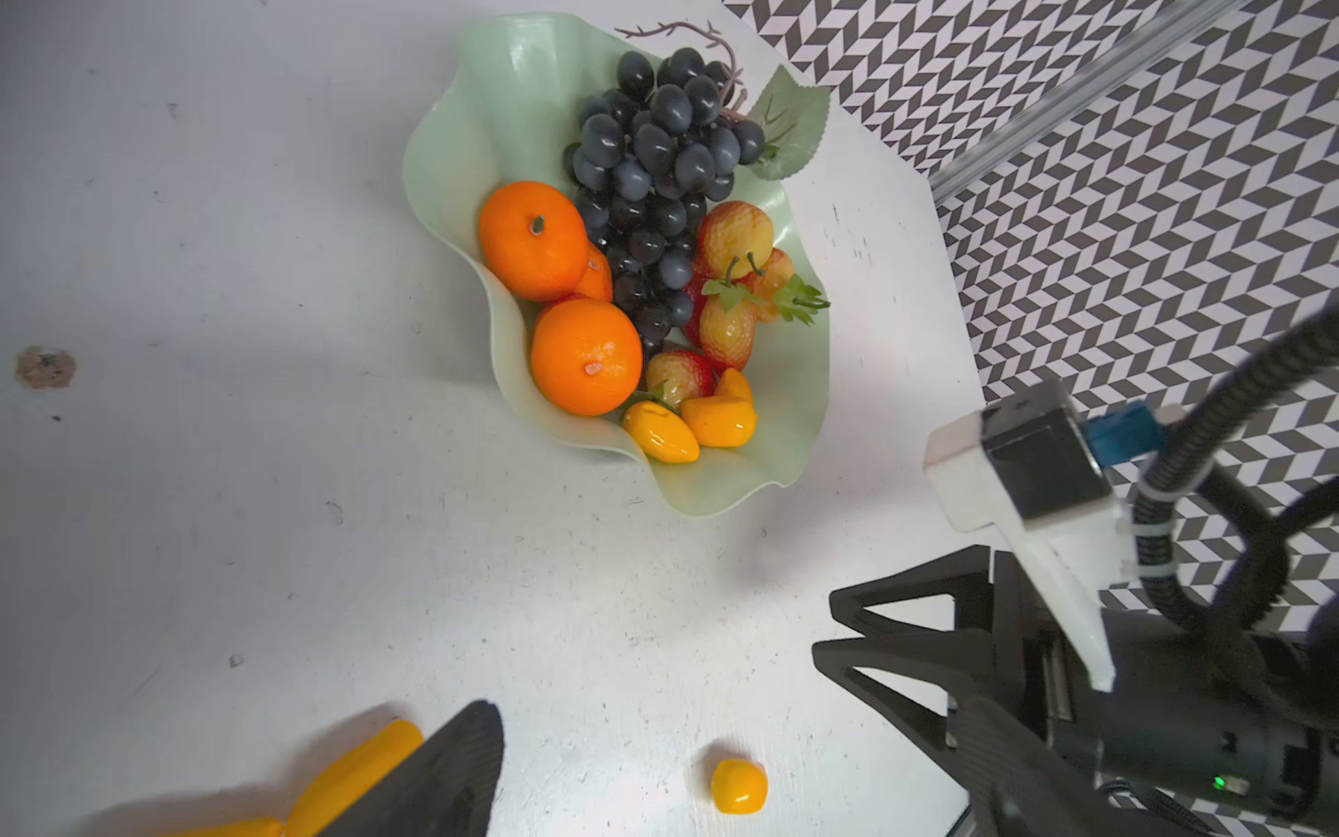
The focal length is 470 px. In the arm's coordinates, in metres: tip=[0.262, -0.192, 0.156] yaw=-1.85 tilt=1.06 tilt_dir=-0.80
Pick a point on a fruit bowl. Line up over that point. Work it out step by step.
Fruit bowl: at (495, 132)
Spot straight below the gripper: (486, 680)
Offset right in the image ≈ -0.047 m
Offset up in the image ≈ 0.194 m
Image right, in the arm's axes = (cos(yaw), sin(yaw)) = (cos(-1.85), sin(-1.85)) = (-0.276, -0.961)
Image up, in the arm's axes = (-sin(yaw), cos(yaw)) = (0.961, -0.276)
Move = offset right × image right + offset up × image up = -0.047 × (-0.276, -0.961) + 0.194 × (0.961, -0.276) = (0.199, -0.008) m
Goal = tip + move = (0.262, -0.192) + (0.199, -0.008) = (0.461, -0.200) m
Length of the move = √(0.199² + (-0.008)²) = 0.199 m
Lined up to begin with (within 0.02 m)? 0.199 ≥ 0.02, so no
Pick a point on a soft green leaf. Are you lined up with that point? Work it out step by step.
Soft green leaf: at (788, 111)
Spot straight below the gripper: (486, 680)
Offset right in the image ≈ 0.074 m
Offset up in the image ≈ 0.255 m
Image right, in the arm's axes = (cos(yaw), sin(yaw)) = (cos(-1.85), sin(-1.85)) = (-0.276, -0.961)
Image up, in the arm's axes = (-sin(yaw), cos(yaw)) = (0.961, -0.276)
Move = offset right × image right + offset up × image up = 0.074 × (-0.276, -0.961) + 0.255 × (0.961, -0.276) = (0.225, -0.141) m
Goal = tip + move = (0.262, -0.192) + (0.225, -0.141) = (0.487, -0.333) m
Length of the move = √(0.225² + (-0.141)²) = 0.266 m
Lined up (within 0.02 m)? 0.266 ≥ 0.02, so no
